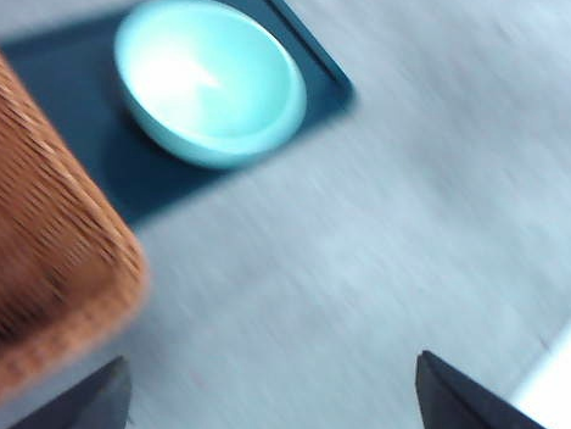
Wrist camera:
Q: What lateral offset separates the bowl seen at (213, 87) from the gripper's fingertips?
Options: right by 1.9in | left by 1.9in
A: left by 1.9in
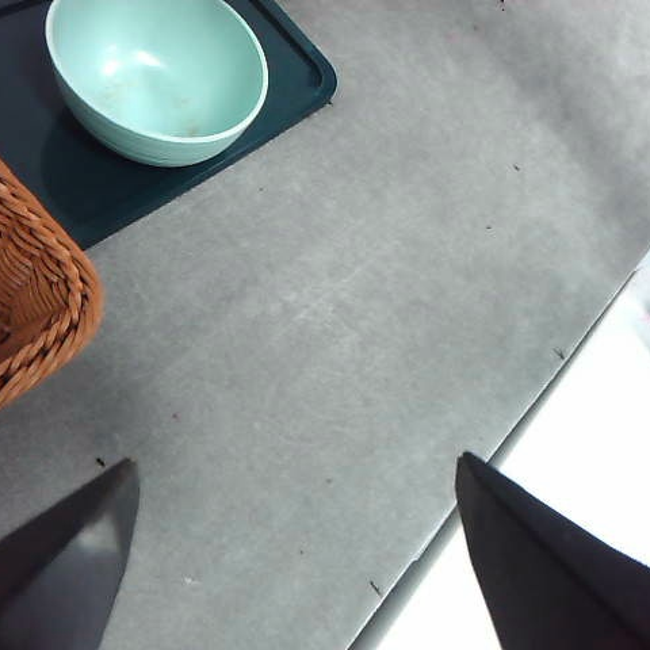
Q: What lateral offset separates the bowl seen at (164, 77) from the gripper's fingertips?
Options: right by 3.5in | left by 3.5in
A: left by 3.5in
